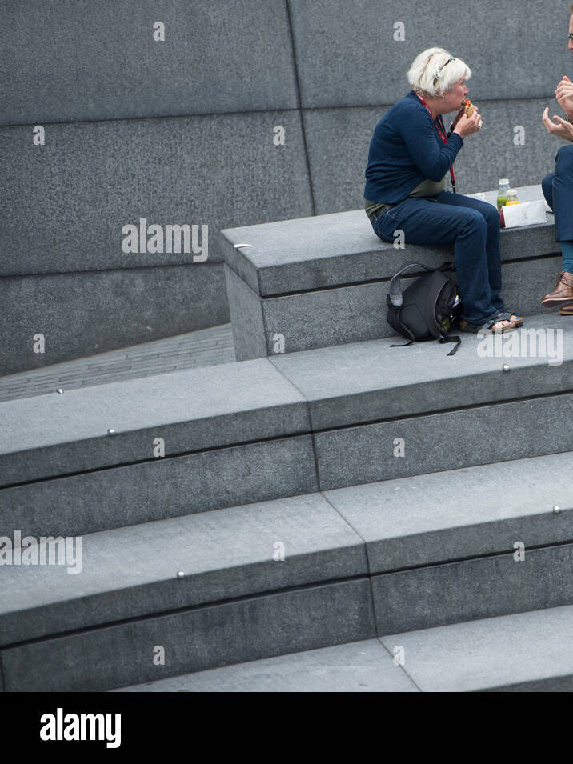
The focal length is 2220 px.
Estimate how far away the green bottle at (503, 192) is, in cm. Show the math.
Endpoints: (505, 178), (501, 210)
Physical span ≈ 19.5 cm
Span in pixels = √((505 − 501)² + (210 − 178)²) = 32 px
Depth = focal length × physical span / span in pixels = 2220 × 19.5 / 32 = 1352.8 cm
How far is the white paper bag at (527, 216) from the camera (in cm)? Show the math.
Endpoints: (502, 217), (545, 211)
Physical span ≈ 25.7 cm
Span in pixels = √((545 − 502)² + (217 − 211)²) = 43 px
Depth = focal length × physical span / span in pixels = 2220 × 25.7 / 43 = 1326.8 cm
